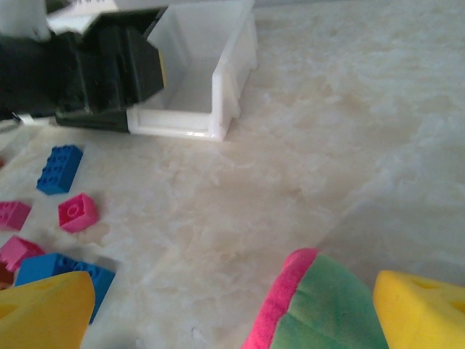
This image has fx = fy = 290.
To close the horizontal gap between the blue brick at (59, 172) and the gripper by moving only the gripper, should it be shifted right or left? left
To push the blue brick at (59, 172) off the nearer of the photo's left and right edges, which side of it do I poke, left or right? right
